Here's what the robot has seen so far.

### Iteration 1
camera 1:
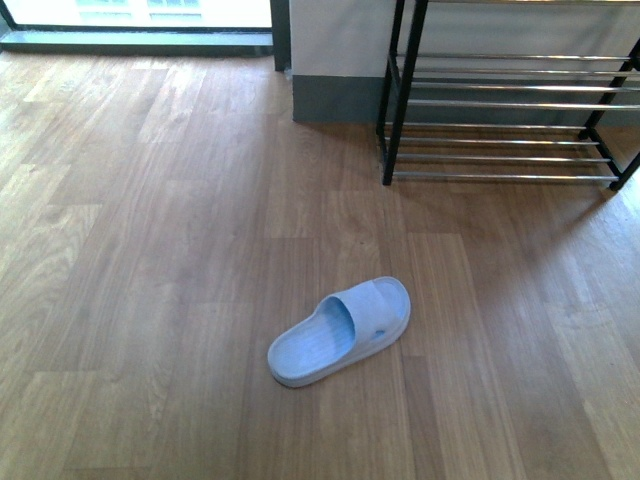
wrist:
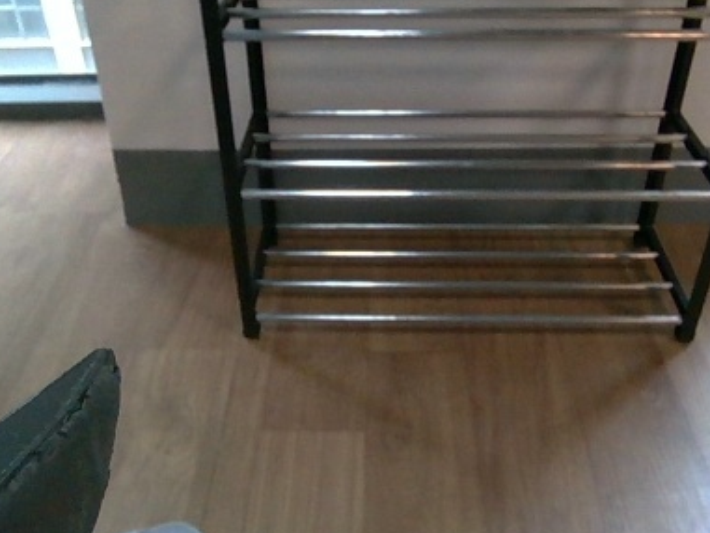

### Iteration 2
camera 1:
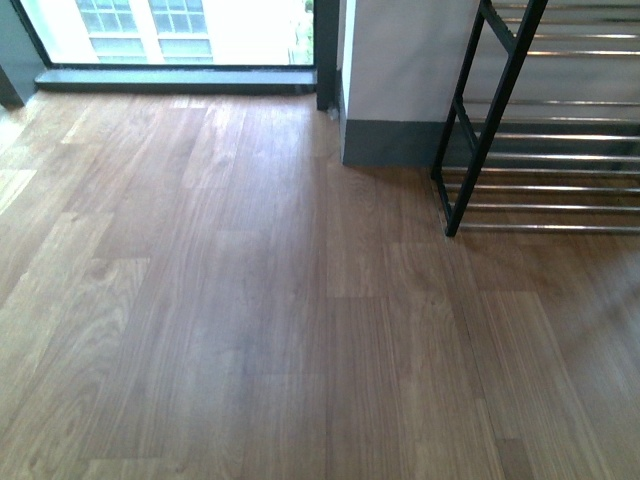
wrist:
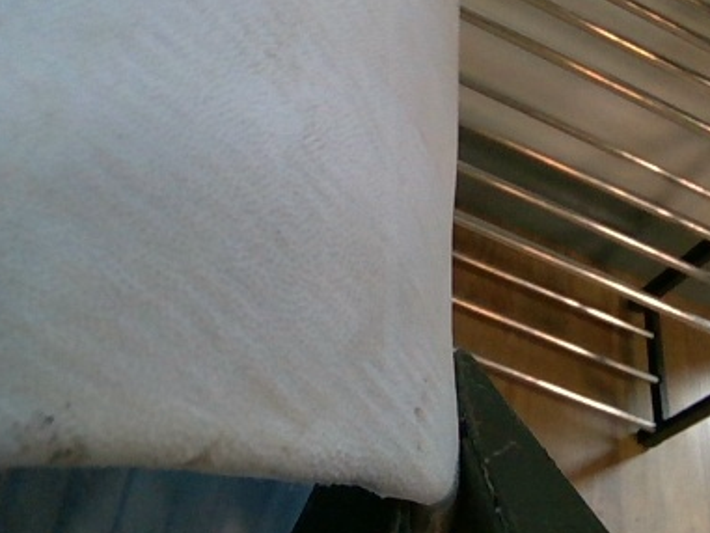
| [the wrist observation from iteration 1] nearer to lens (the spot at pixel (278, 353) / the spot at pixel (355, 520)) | The spot at pixel (355, 520). |
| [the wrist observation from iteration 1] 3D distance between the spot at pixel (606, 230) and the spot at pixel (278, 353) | 45 cm. |
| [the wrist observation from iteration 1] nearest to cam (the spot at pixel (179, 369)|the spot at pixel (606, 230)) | The spot at pixel (179, 369). |
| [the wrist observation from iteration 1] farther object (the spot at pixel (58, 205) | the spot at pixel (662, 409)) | The spot at pixel (58, 205). |
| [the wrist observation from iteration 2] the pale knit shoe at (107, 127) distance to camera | 6 cm. |
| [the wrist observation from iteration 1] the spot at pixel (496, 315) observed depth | 84 cm. |
